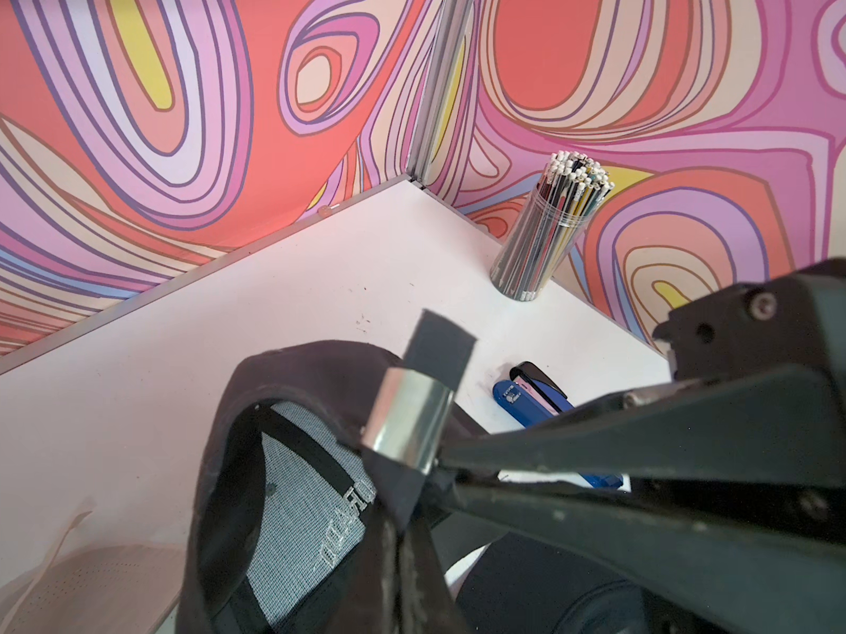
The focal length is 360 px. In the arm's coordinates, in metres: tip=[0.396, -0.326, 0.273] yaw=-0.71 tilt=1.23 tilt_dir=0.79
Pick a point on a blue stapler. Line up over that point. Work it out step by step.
Blue stapler: pixel (543, 406)
Where the gripper would land: (392, 512)
Offset right in the image: about 0.224 m
Offset up in the image: about 0.177 m
Image right, in the arm's axes = (cos(yaw), sin(yaw)) = (cos(-0.71), sin(-0.71)) = (0.758, -0.652)
Image up, in the arm's axes = (-sin(yaw), cos(yaw)) = (0.652, 0.758)
Move = offset right * image right + offset up * image up = 0.224 * (0.758, -0.652) + 0.177 * (0.652, 0.758) = (0.285, -0.012) m
Target = tip + move = (0.396, -0.326) + (0.285, -0.012) = (0.681, -0.338) m
Distance to move = sqrt(0.285^2 + (-0.012)^2) = 0.285 m
Lined up to begin with (within 0.02 m)? 0.285 >= 0.02, so no
